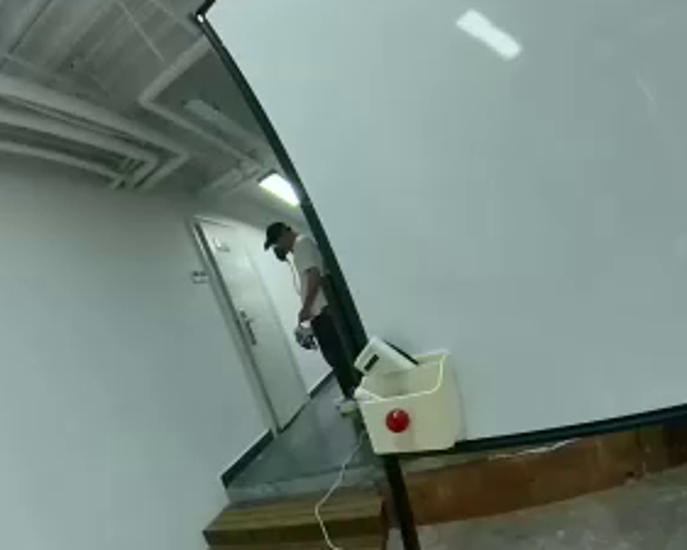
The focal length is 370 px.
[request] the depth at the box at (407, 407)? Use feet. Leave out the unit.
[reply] 1.6
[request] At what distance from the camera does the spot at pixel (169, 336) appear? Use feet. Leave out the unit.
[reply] 7.0
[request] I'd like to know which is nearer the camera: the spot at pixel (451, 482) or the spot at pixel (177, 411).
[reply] spot at pixel (451, 482)
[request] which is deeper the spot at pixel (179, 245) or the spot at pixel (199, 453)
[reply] spot at pixel (179, 245)
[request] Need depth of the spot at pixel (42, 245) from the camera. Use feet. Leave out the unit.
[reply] 4.8
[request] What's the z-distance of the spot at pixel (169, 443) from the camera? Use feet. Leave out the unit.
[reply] 5.5
